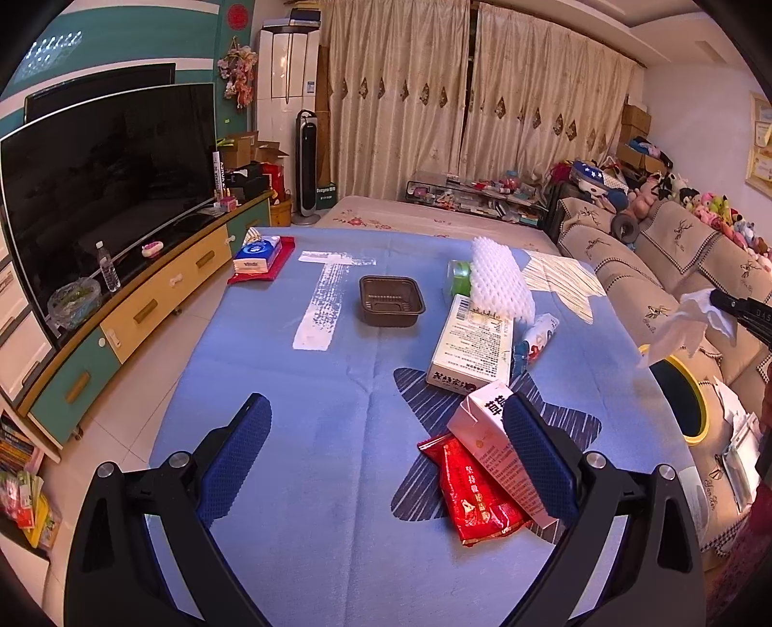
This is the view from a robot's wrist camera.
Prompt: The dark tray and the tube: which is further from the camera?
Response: the dark tray

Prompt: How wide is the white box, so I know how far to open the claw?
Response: about 73 mm

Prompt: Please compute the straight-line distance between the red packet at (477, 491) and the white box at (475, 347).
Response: about 136 mm

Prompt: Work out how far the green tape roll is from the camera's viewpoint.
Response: about 354 mm

